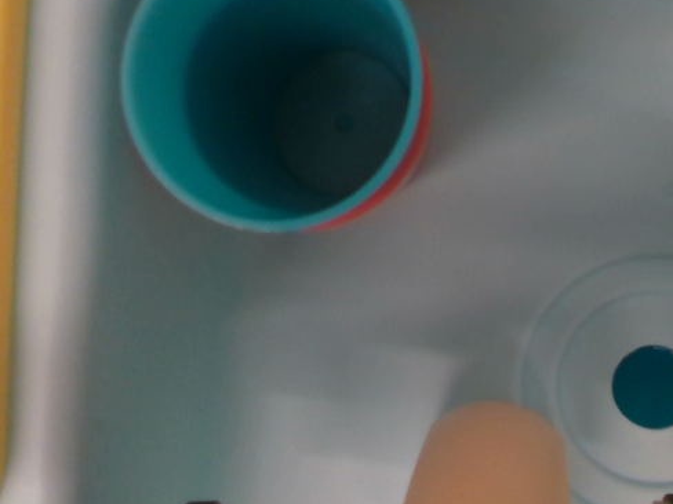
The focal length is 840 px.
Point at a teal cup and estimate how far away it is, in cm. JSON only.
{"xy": [277, 98], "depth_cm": 16.8}
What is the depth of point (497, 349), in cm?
18.5
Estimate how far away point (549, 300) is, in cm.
18.4
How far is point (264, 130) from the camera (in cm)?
16.4
